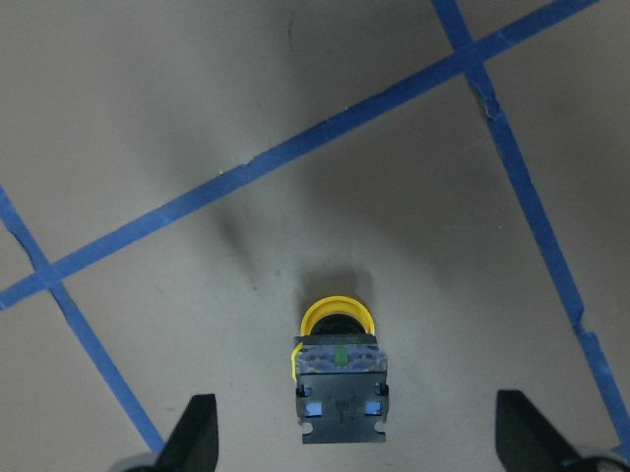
Input: How far is it from the spot at (183,315) over to the spot at (94,237), in m?
Output: approximately 0.062 m
Input: How much distance lies between the spot at (488,456) and the spot at (330,453), point to point, in m?
Output: approximately 0.092 m
Input: Give me the range from the camera to the spot at (488,456). [m]
Output: approximately 0.268 m
Input: Check: the spot at (270,271) nearer than 0.5 m to camera? Answer yes or no.
Output: yes
Input: What's the depth to the spot at (94,237), in m?
Output: approximately 0.243 m
